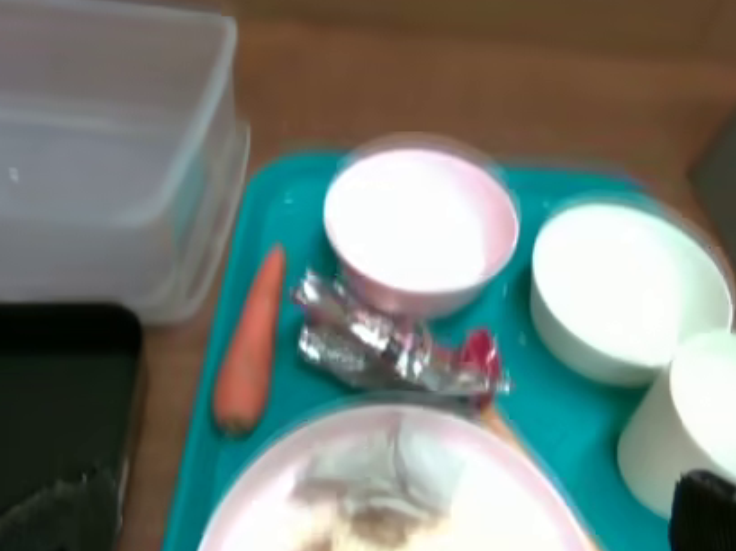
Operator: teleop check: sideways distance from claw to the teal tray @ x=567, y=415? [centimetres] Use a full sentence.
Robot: The lateral offset of the teal tray @ x=567, y=415 from the gripper fingertips is 10.0 centimetres to the right.
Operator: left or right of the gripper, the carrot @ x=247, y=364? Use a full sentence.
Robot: Relative to the gripper, the carrot @ x=247, y=364 is on the left.
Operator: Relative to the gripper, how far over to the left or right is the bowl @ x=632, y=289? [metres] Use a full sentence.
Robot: To line the gripper up with the bowl @ x=632, y=289, it needs to move 0.151 metres to the right.
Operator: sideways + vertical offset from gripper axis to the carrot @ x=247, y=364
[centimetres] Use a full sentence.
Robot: The gripper should go 7.8 centimetres to the left and 10.1 centimetres down.
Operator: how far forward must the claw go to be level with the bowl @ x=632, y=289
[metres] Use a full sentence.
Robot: The approach-axis offset between the TCP and the bowl @ x=632, y=289 is 0.262 metres.
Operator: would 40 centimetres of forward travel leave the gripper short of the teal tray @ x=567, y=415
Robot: No.
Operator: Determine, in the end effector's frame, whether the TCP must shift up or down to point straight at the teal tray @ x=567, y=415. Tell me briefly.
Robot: The gripper should go down.
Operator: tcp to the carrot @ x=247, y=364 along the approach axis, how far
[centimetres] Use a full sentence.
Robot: The approach depth from the fingertips to the carrot @ x=247, y=364 is about 18.7 centimetres.
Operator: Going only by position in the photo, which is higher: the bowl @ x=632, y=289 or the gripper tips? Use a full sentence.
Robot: In the photo, the bowl @ x=632, y=289 appears higher than the gripper tips.
